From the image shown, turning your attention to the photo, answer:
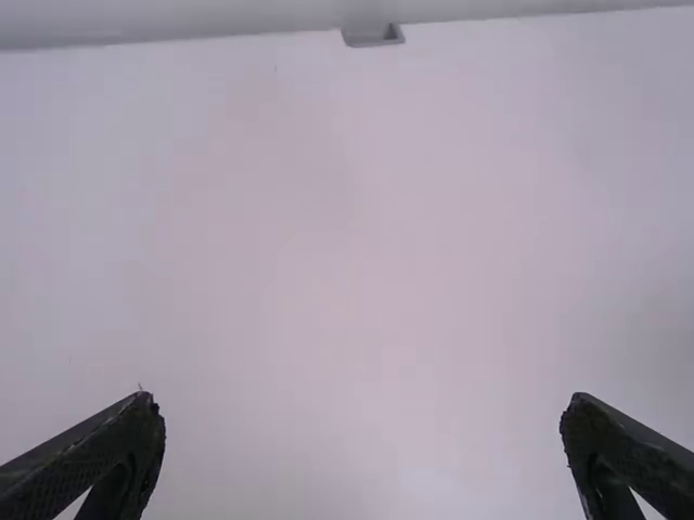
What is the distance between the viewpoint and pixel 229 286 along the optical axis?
0.302 m

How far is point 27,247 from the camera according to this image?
29.8 centimetres

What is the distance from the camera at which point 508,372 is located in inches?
11.72

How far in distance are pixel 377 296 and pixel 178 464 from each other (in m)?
0.167

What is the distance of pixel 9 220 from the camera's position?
30.6 cm

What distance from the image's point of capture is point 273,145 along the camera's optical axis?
1.195ft

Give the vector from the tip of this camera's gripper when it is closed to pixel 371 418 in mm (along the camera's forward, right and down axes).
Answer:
(178, 9, 66)

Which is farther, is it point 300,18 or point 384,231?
point 300,18

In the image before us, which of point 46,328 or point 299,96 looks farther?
point 299,96

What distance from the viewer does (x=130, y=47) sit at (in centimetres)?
40.0

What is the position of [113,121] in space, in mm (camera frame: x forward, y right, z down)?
(357, -207, -121)

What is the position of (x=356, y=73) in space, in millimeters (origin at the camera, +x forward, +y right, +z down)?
(417, 0, -189)

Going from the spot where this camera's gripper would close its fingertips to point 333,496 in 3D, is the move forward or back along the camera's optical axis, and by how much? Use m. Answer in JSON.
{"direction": "forward", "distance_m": 0.156}

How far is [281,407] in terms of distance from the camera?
27.0 centimetres

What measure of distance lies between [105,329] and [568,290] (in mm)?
340

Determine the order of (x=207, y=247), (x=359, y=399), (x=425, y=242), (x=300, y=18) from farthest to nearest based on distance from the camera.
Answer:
(x=300, y=18)
(x=425, y=242)
(x=207, y=247)
(x=359, y=399)

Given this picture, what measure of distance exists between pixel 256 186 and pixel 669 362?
34.6 centimetres

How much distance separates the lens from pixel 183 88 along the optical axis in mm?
383

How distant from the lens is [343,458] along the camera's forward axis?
261mm

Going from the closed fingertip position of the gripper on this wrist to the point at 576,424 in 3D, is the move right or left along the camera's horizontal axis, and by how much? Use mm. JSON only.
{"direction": "right", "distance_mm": 47}

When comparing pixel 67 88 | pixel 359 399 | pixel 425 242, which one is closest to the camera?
pixel 359 399

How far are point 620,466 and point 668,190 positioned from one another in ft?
1.367

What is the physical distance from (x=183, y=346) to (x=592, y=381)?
287mm

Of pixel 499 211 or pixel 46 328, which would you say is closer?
pixel 46 328

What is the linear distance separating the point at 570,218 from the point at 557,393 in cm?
15.5

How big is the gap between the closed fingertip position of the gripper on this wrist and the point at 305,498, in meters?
0.188

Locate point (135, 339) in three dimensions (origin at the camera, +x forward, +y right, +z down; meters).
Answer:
(0.278, -0.146, 0.050)
